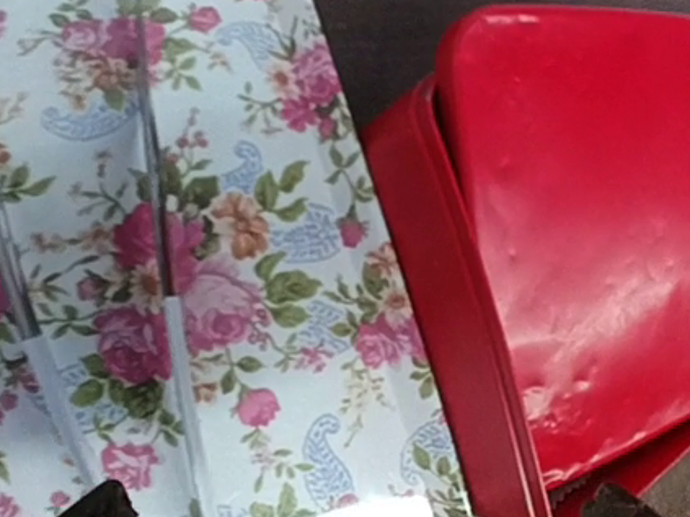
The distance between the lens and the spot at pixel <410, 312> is 20.5 cm.
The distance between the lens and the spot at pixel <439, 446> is 20.5 cm.
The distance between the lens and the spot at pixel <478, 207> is 17.1 cm.
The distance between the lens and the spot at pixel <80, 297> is 17.0 cm.
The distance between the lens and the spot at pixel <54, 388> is 15.1 cm.
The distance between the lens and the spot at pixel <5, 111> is 16.7 cm.
